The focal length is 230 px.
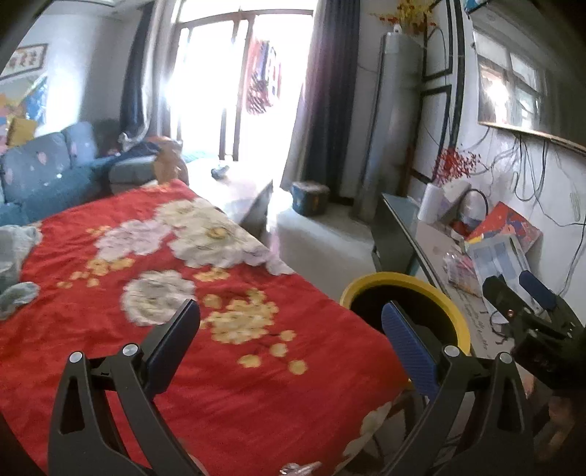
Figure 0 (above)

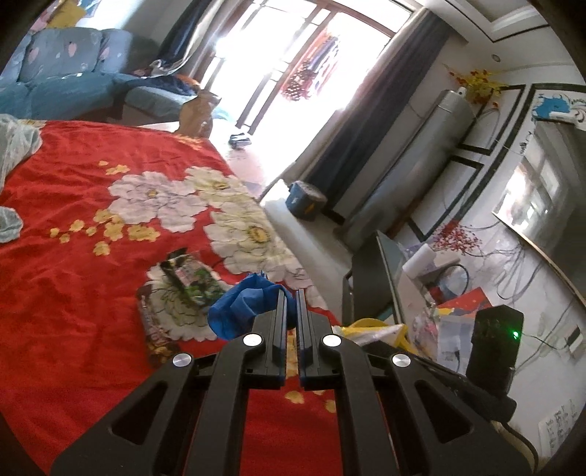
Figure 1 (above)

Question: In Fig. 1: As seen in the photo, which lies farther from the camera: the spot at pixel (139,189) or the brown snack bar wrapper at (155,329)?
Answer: the spot at pixel (139,189)

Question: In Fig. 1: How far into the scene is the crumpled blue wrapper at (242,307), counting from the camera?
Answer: 12 centimeters

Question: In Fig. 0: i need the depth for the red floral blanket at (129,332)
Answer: 19 centimeters

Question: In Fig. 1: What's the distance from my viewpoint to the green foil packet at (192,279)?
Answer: 23 centimeters

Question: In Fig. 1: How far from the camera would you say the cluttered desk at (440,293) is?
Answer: 99 centimeters

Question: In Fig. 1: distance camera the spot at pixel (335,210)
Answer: 226 centimeters

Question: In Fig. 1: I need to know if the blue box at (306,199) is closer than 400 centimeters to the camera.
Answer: yes

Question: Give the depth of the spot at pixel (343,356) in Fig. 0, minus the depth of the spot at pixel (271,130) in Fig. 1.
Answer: -229 centimeters

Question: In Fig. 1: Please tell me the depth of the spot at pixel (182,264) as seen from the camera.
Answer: 23 centimeters

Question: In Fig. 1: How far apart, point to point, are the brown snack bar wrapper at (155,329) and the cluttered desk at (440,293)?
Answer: 125 centimeters

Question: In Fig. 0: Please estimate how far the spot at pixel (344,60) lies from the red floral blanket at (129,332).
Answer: 228 centimeters

